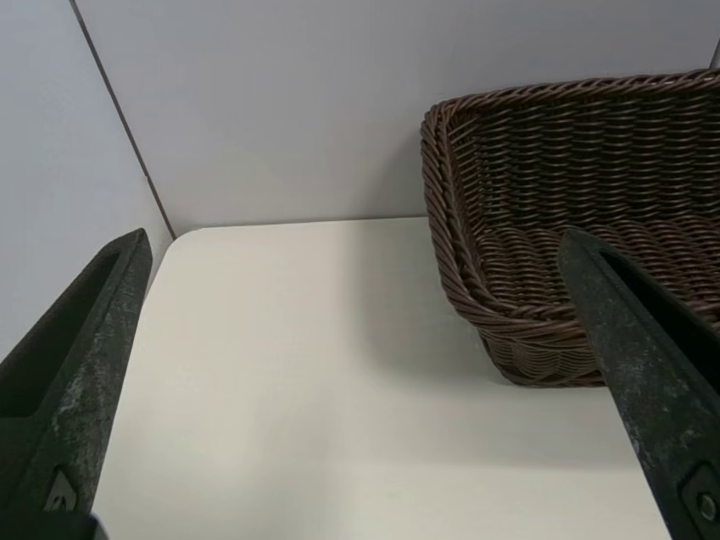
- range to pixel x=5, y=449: 6.3 cm
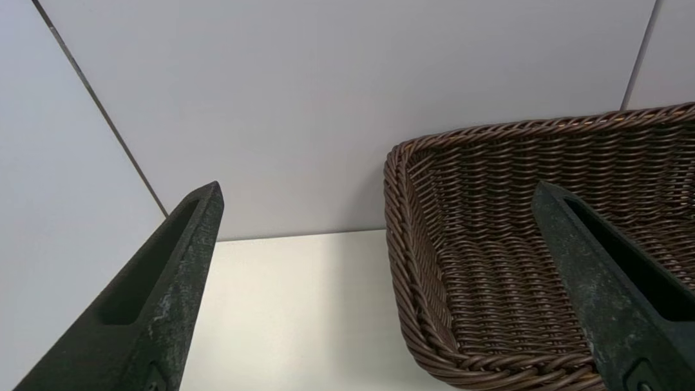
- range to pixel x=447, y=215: 35.7 cm
